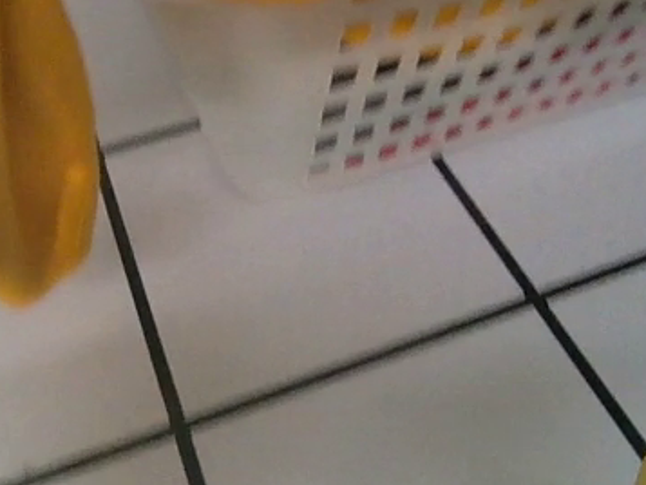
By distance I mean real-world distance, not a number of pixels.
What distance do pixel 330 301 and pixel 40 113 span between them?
0.308ft

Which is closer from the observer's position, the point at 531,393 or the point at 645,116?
the point at 531,393

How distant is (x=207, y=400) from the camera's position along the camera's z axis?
0.18m

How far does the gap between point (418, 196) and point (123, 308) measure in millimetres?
92

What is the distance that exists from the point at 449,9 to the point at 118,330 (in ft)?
0.38

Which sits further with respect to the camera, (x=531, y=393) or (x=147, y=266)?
(x=147, y=266)

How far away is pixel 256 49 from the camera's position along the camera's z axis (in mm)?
145

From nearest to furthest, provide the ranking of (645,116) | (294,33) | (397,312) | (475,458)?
(294,33) < (475,458) < (397,312) < (645,116)

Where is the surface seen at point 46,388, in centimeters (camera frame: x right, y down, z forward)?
(-7.1, 3.7, 17.7)

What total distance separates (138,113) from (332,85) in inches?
3.93

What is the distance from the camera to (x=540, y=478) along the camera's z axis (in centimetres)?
16.7

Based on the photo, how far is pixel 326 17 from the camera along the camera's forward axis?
13.9cm

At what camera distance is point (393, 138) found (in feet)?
0.65

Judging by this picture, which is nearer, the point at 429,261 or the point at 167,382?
the point at 167,382

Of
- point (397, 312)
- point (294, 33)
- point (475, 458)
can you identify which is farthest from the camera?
point (397, 312)

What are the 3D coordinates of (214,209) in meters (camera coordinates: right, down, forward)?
(-0.033, -0.010, 0.213)

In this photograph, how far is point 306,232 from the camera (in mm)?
208

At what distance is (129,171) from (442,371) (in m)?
0.11

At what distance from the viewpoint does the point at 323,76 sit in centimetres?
15.6

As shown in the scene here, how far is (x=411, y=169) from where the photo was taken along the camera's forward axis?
224 millimetres

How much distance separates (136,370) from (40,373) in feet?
0.08

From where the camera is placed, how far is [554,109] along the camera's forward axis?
8.91 inches

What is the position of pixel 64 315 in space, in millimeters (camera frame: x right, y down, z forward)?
(-70, 20, 190)
